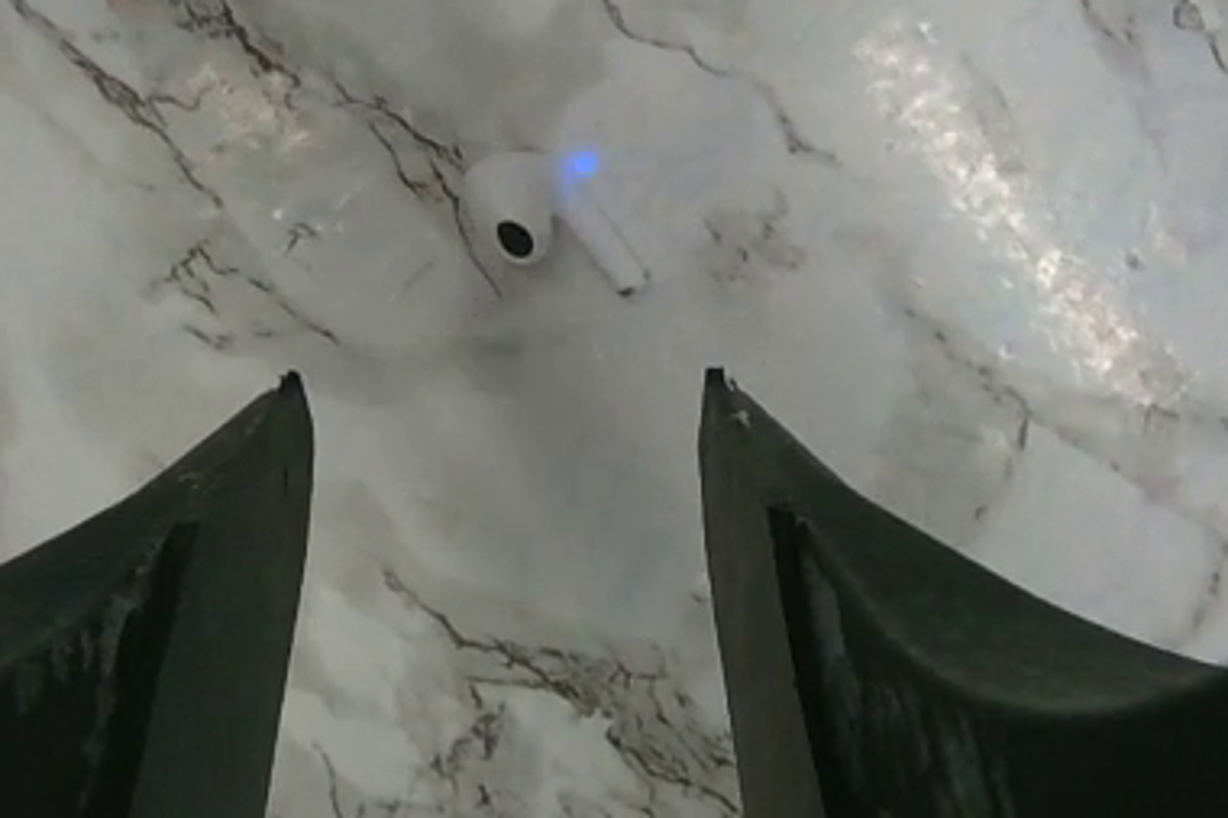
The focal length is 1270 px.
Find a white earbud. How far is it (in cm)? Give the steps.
Position in the image: (515, 192)
Edge pixels: (462, 188), (615, 228)
Apparent size = √((615 − 462)² + (228 − 188)²) = 158 px
Real size ≈ 2.5 cm
Depth = focal length × real size / apparent size = 1270 × 2.5 / 158 = 20.1 cm
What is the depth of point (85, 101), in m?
0.20
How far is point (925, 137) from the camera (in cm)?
19.3
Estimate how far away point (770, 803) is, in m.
0.11
